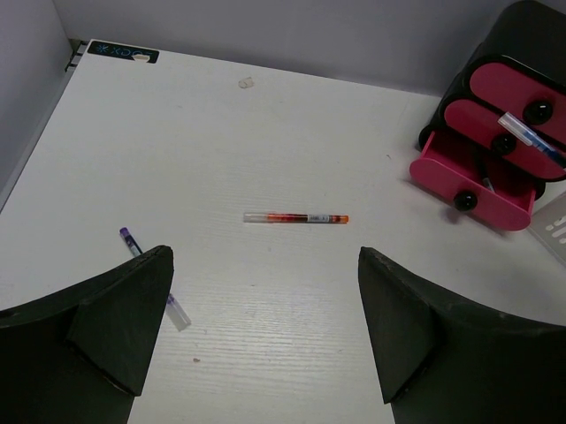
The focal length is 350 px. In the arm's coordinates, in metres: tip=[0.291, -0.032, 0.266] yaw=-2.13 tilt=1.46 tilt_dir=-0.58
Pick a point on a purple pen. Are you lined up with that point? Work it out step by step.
Purple pen: at (179, 318)
Where the gripper would land if lowered straight down: (226, 361)
Offset right in the image ≈ -0.053 m
Offset up in the image ≈ 0.042 m
Image right, in the arm's axes = (cos(yaw), sin(yaw)) = (cos(-2.13), sin(-2.13)) = (-0.531, -0.848)
Image up, in the arm's axes = (-sin(yaw), cos(yaw)) = (0.848, -0.531)
Move = offset right × image right + offset up × image up = -0.053 × (-0.531, -0.848) + 0.042 × (0.848, -0.531) = (0.064, 0.023) m
Goal = tip + move = (0.291, -0.032) + (0.064, 0.023) = (0.355, -0.009) m
Length of the move = √(0.064² + 0.023²) = 0.068 m
Lined up (within 0.02 m)? 0.068 ≥ 0.02, so no
